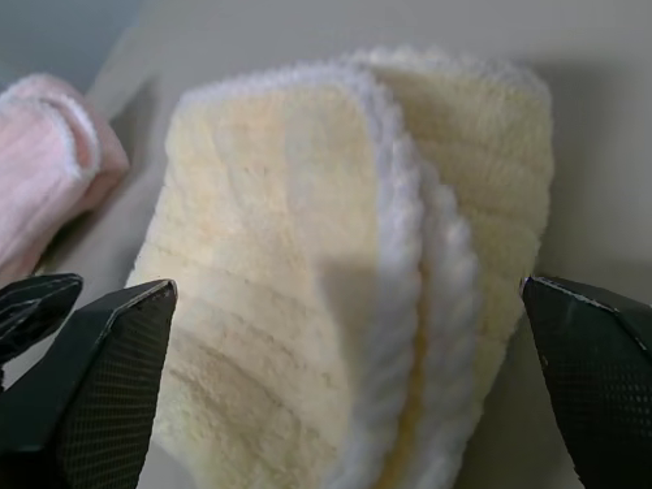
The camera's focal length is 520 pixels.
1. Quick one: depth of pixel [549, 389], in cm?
8.8 cm
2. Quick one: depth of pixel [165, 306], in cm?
9.3 cm
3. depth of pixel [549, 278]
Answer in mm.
90 mm
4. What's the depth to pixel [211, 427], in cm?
12.3 cm
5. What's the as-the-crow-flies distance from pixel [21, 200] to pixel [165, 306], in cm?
33.3 cm
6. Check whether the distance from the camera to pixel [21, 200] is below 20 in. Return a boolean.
true
